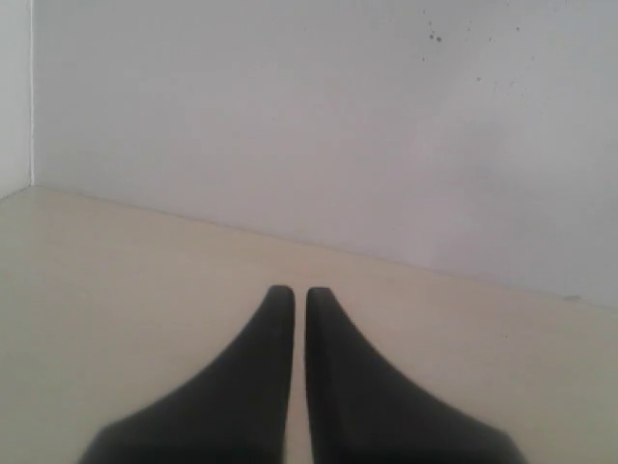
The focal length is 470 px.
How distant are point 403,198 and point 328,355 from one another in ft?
1.949

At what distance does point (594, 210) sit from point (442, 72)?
27.7 centimetres

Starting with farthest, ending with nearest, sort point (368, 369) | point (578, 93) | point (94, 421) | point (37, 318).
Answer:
point (578, 93), point (37, 318), point (94, 421), point (368, 369)

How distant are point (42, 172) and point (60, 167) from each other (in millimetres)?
30

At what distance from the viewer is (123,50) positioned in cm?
62.5

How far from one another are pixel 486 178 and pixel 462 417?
61.9 cm

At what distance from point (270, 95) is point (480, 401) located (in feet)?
1.408

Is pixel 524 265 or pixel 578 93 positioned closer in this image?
pixel 578 93

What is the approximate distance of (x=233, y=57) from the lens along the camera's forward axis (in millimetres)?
612

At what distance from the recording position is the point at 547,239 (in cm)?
66.1

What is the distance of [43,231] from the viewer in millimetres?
610

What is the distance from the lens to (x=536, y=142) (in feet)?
2.012

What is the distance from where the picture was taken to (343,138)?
0.637m

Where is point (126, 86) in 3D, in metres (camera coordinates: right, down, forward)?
(-0.242, -0.166, 0.642)

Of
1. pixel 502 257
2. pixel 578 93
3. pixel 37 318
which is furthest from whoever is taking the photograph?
pixel 502 257

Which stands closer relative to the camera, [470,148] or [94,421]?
[94,421]

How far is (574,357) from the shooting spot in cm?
55.4

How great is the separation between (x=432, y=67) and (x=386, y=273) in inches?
11.04

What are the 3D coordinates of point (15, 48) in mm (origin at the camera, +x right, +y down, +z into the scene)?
(-374, -208, 616)

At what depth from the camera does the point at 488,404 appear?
0.451 metres

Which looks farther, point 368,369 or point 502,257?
point 502,257

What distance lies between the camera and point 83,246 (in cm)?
59.2

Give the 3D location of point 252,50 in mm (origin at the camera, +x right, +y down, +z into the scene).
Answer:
(-70, -203, 606)
